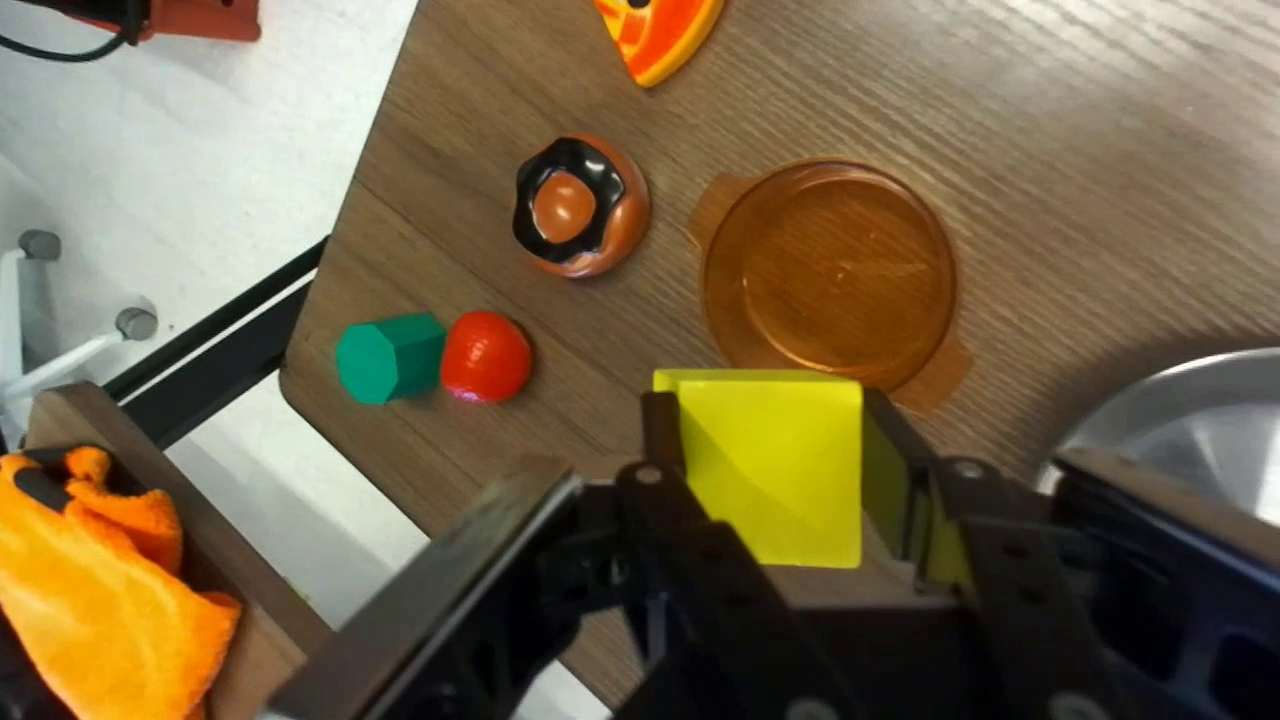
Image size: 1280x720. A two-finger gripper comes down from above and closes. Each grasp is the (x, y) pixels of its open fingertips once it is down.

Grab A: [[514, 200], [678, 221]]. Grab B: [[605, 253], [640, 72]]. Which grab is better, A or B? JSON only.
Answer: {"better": "A", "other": "finger_hits_object"}

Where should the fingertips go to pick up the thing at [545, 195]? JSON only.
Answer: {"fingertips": [[590, 110], [594, 298]]}

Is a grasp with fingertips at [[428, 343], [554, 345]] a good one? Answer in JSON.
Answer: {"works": false, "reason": "blocked"}

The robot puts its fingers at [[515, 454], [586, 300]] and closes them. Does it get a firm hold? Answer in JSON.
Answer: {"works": false, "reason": "slips"}

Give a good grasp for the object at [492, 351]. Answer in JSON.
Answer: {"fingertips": [[485, 285], [526, 414]]}

